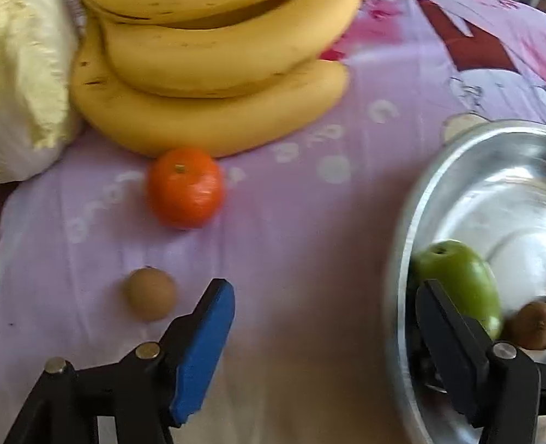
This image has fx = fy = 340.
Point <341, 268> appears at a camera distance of 16 cm.
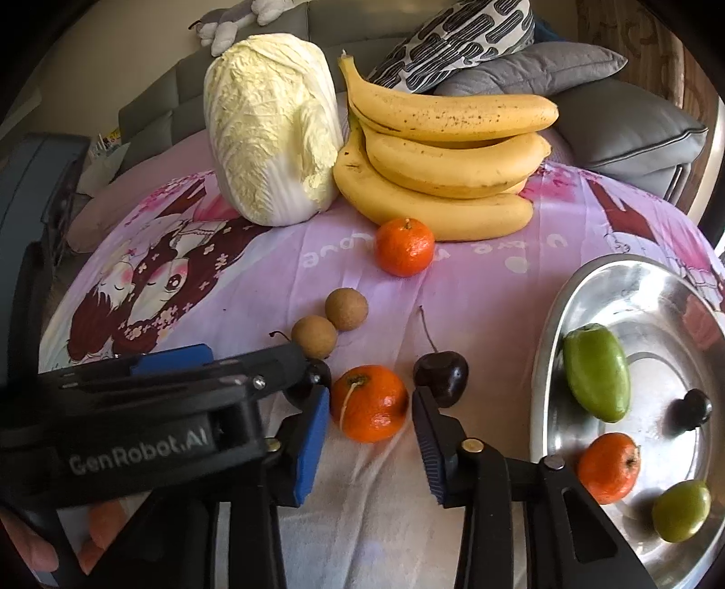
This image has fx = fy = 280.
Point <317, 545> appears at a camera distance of 10 cm.
